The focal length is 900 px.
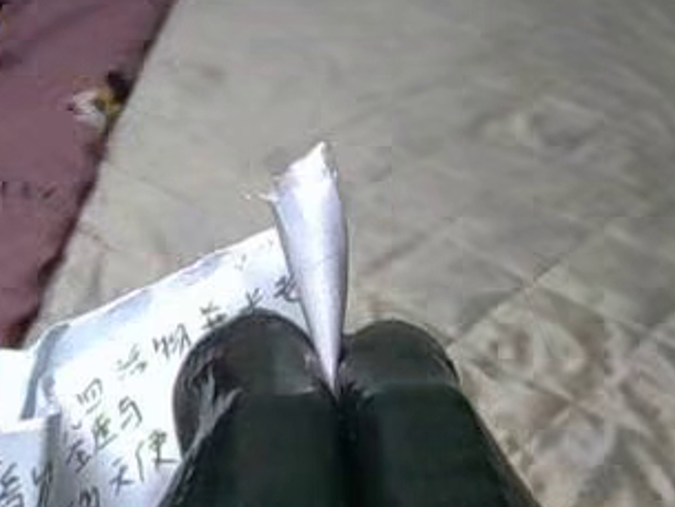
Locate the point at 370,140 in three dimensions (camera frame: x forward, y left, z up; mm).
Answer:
(908, -30, 109)

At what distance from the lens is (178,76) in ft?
3.381

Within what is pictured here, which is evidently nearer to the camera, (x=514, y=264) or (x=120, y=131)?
(x=514, y=264)

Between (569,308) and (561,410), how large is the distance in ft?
0.362

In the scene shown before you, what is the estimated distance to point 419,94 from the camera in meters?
0.989

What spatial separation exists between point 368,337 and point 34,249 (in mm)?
687

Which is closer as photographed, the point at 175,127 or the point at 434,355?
the point at 434,355

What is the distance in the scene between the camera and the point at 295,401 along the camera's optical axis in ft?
0.249

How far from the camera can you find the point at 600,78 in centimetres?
101.7

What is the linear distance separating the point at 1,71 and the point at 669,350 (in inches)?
28.88

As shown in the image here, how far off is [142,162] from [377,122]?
0.791 ft

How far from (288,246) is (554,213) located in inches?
28.61

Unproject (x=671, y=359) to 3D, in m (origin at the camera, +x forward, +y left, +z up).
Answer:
(0.652, -0.231, -0.076)

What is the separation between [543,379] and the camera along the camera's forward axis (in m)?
0.633

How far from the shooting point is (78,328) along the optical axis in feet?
0.454

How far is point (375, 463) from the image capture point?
7.1 centimetres

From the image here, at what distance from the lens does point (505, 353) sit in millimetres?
656

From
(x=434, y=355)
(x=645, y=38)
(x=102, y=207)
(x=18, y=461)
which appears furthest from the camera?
(x=645, y=38)

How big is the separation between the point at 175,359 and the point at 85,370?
1.7 centimetres

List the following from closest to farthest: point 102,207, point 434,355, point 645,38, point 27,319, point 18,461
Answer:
point 434,355, point 18,461, point 27,319, point 102,207, point 645,38

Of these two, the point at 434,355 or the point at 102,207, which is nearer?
the point at 434,355

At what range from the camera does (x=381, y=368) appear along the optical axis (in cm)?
8.6

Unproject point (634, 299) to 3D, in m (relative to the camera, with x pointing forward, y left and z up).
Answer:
(0.707, -0.222, -0.037)
